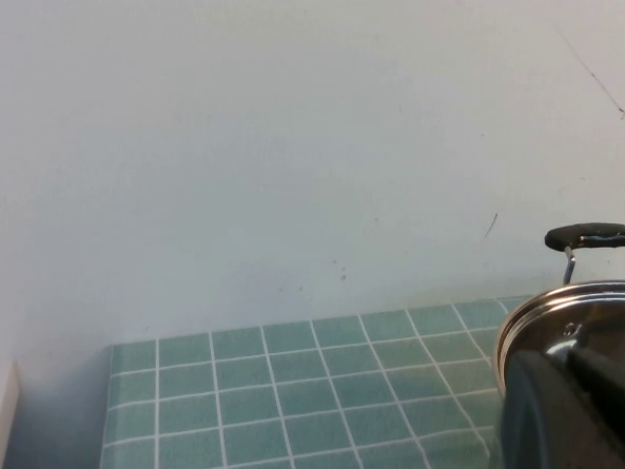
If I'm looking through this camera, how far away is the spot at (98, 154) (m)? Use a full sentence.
The range from the camera to the spot at (98, 154) is 0.52 m.

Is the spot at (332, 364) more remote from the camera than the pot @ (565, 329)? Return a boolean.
true

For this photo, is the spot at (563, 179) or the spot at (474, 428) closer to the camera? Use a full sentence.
Comparing the spot at (563, 179) with the spot at (474, 428), the nearer to the camera is the spot at (474, 428).

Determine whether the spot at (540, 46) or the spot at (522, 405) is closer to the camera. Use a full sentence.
Comparing how far the spot at (540, 46) and the spot at (522, 405) are from the camera, the nearer is the spot at (522, 405).

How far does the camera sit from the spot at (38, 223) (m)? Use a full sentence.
The image puts the spot at (38, 223) at a depth of 0.54 m.

